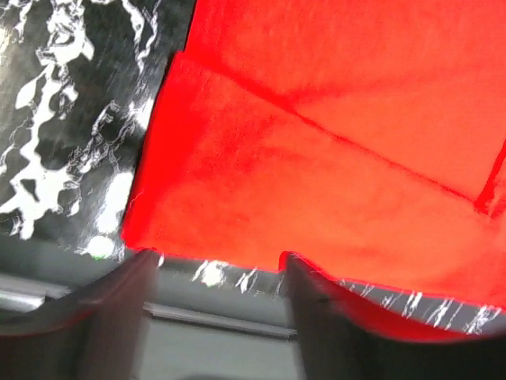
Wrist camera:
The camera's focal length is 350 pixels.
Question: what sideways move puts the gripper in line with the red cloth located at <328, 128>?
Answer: It's 8.3 cm right.

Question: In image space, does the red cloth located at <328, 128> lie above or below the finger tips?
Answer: In the shot, the red cloth located at <328, 128> is above the finger tips.

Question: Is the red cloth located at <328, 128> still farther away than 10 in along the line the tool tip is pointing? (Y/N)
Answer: N

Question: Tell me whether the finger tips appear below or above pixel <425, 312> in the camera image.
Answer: In the camera image, the finger tips are above pixel <425, 312>.

